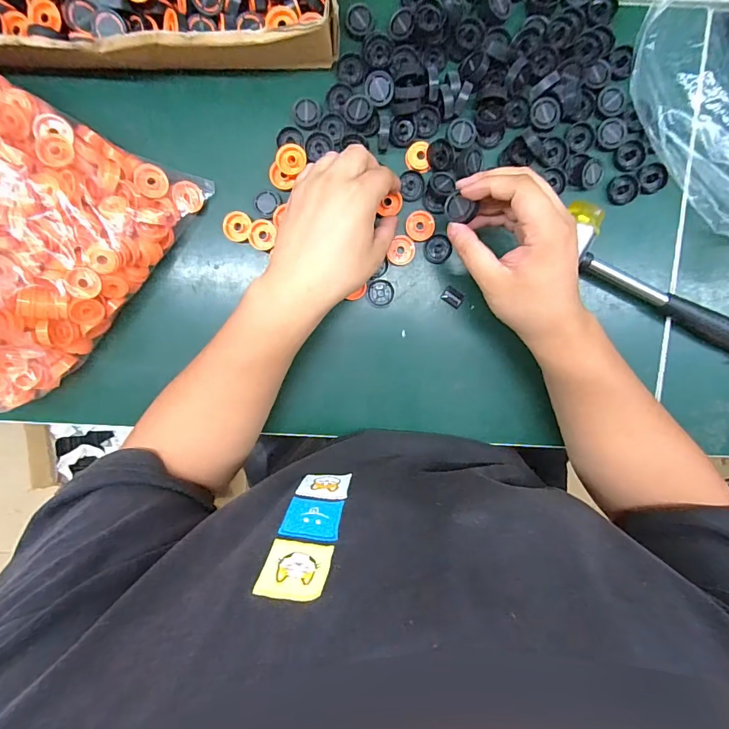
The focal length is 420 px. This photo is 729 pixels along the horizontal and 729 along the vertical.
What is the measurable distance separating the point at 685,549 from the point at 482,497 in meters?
0.150

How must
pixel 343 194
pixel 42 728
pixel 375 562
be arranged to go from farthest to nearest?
pixel 343 194, pixel 375 562, pixel 42 728

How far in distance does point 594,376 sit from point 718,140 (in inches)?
9.75

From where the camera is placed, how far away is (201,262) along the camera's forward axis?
38.8cm

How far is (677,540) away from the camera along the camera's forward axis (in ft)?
1.003

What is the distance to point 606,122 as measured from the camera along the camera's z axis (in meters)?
0.364

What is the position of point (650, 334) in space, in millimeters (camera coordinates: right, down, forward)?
(273, -28, 396)

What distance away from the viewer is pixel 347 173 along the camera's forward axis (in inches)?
12.13

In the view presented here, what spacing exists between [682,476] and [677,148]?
0.917ft

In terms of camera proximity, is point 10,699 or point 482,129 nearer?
point 10,699

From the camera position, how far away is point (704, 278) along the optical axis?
0.388 metres

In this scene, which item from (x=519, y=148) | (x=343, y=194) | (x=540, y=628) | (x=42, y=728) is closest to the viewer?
(x=42, y=728)

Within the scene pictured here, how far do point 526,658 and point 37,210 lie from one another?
431mm

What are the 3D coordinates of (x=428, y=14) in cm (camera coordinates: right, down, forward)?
(5.3, -28.7, 34.1)

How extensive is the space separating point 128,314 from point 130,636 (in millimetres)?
292

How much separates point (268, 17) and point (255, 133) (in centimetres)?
8.4

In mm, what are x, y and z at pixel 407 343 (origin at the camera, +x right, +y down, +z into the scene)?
(42, -20, 398)

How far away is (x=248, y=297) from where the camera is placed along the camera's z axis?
1.051 feet

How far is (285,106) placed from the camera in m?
0.370

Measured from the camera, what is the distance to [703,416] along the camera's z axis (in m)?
0.402

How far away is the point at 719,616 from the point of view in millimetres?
218

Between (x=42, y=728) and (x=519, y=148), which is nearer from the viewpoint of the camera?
(x=42, y=728)

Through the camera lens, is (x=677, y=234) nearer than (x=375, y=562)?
No
